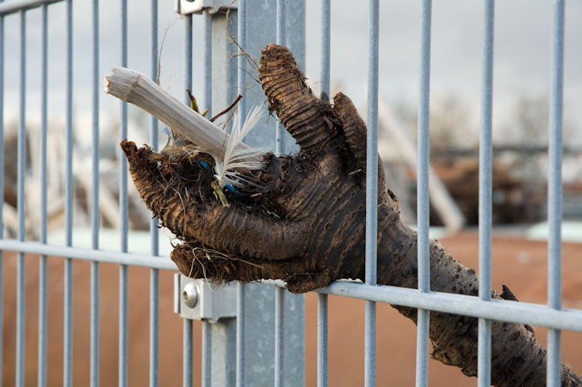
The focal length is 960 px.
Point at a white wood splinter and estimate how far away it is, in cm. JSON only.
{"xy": [169, 110], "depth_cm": 65.3}
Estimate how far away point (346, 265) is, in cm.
70.4
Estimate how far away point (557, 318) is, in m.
0.60
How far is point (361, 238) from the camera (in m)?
0.70
